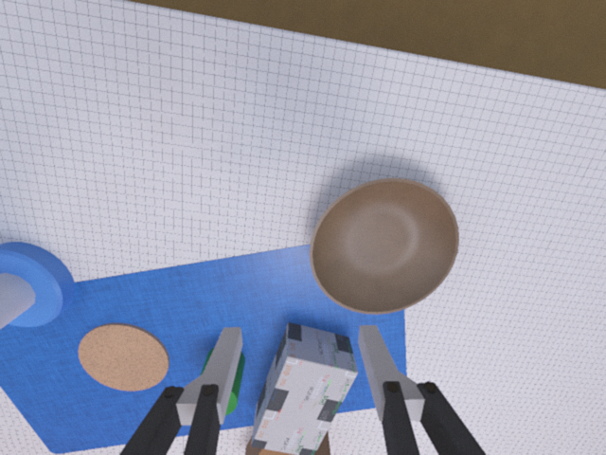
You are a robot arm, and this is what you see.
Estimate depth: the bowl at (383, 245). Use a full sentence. Along the camera's viewing axis, the bowl at (383, 245) is 29.2 cm out.
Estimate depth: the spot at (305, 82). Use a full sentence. Along the camera's viewing axis, the spot at (305, 82) is 23.9 cm out.
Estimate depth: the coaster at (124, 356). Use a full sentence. Along the camera's viewing axis, the coaster at (124, 356) is 33.2 cm out.
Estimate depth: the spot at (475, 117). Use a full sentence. Along the camera's viewing axis, the spot at (475, 117) is 25.4 cm out.
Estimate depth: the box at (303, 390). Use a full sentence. Along the camera's viewing axis, the box at (303, 390) is 29.6 cm out.
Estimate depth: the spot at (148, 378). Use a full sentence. Along the camera's viewing axis, the spot at (148, 378) is 34.6 cm out.
